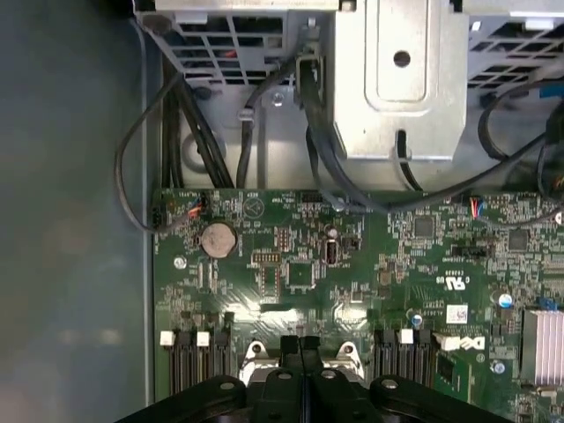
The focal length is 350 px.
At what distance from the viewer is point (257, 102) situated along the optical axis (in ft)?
0.715

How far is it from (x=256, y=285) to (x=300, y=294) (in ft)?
0.087

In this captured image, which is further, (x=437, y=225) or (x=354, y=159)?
(x=437, y=225)

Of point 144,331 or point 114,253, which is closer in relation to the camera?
point 114,253

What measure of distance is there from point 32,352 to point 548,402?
0.907 feet

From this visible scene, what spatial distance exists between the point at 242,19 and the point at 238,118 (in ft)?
0.288

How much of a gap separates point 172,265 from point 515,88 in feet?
0.734

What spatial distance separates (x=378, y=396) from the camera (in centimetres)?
10.4

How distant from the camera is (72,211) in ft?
0.429

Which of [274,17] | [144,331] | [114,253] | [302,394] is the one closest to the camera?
[302,394]

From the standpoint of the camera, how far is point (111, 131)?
160 millimetres

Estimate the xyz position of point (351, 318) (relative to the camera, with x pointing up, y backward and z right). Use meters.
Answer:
(-0.062, -0.212, 0.043)

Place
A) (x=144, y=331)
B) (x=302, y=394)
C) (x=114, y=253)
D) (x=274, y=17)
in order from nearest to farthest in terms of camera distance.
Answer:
(x=302, y=394), (x=274, y=17), (x=114, y=253), (x=144, y=331)

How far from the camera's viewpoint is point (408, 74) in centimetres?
12.4

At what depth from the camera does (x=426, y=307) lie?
0.212 m

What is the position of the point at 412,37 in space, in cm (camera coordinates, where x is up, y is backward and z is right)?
(6.4, -12.4, 4.7)

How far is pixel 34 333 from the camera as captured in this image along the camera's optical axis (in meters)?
0.110

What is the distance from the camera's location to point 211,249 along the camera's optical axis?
204 millimetres

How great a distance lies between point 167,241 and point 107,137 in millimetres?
74

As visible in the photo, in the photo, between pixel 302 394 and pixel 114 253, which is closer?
pixel 302 394

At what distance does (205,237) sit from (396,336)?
0.409ft

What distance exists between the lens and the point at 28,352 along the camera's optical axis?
10.7cm

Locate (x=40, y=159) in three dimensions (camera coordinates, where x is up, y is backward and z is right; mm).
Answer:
(18, -112, -77)
